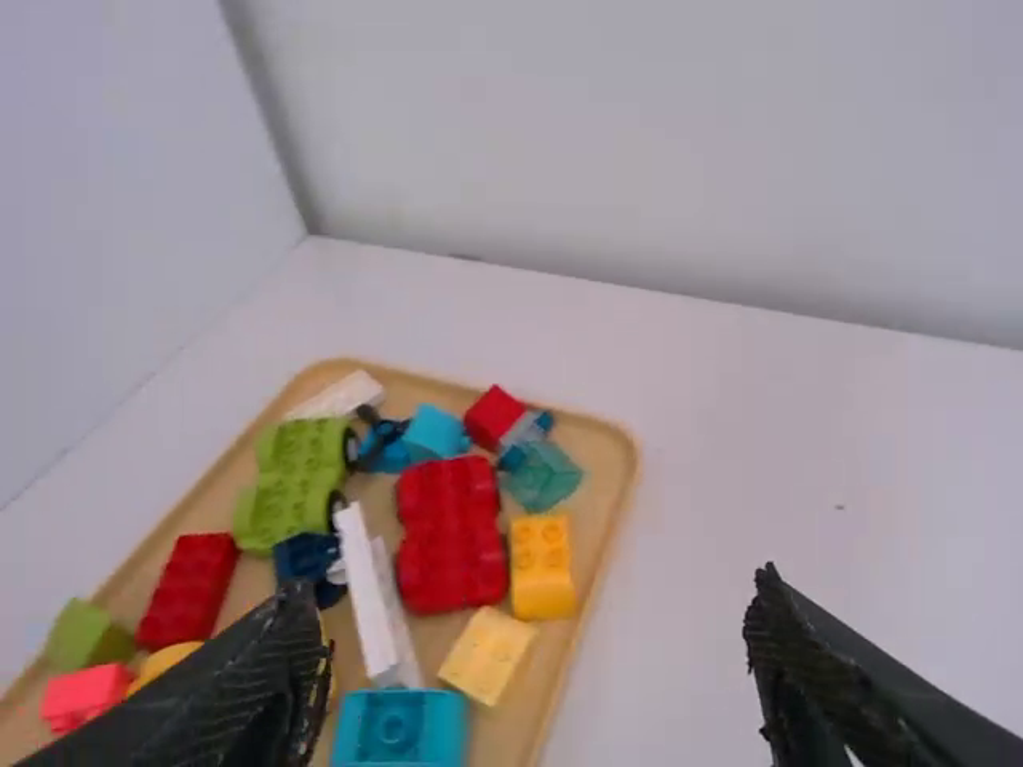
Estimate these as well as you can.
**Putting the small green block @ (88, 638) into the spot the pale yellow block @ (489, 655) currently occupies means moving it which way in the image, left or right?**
right

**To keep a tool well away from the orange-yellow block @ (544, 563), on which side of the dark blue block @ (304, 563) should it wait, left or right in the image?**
left

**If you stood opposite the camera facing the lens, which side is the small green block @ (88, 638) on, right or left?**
right

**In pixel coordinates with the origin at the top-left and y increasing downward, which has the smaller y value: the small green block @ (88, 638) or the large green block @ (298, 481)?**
the large green block

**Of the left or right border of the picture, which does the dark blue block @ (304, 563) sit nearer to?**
left

